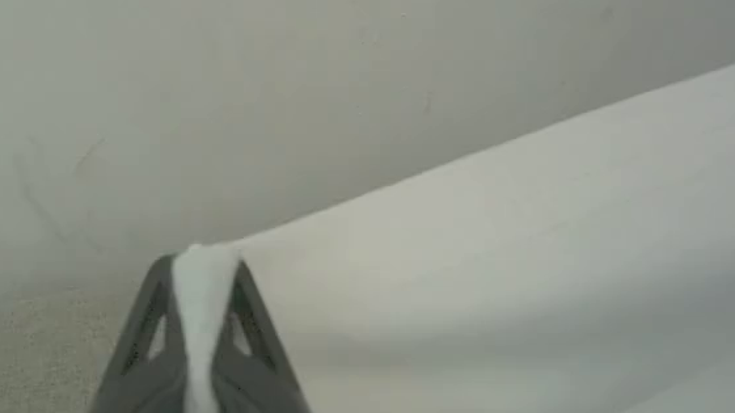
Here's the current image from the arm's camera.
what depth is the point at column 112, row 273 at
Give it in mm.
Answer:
418 millimetres
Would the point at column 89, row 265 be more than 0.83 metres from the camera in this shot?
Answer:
nope
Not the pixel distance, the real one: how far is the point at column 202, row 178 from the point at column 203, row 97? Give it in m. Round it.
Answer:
0.06 metres
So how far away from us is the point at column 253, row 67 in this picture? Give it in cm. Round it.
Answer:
37 centimetres
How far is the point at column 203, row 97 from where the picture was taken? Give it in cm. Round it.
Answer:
37 centimetres
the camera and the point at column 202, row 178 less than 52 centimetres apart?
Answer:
yep
